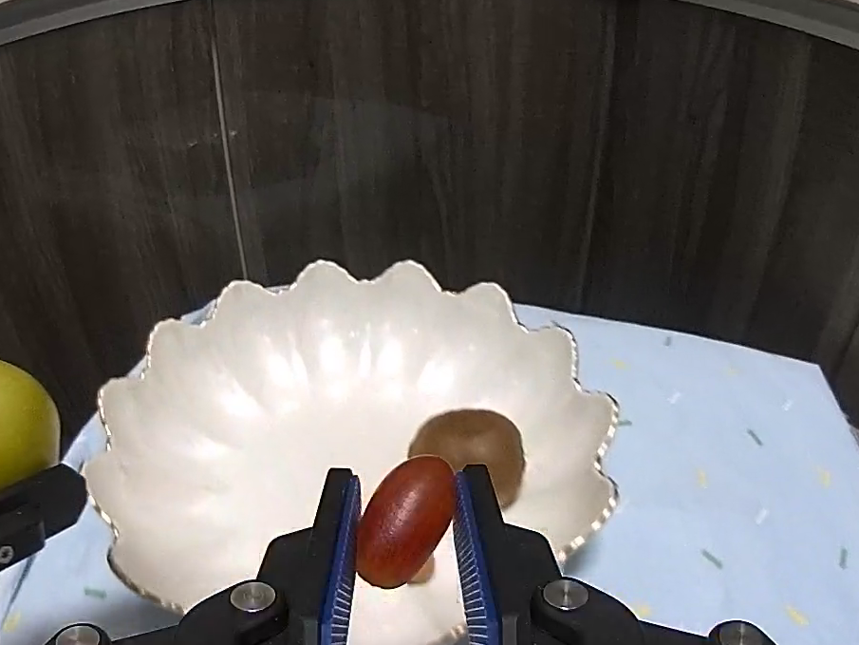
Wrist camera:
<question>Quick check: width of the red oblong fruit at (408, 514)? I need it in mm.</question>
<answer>16</answer>
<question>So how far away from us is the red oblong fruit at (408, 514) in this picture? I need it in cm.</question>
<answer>10.7</answer>
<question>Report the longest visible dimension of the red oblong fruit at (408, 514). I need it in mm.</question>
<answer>28</answer>
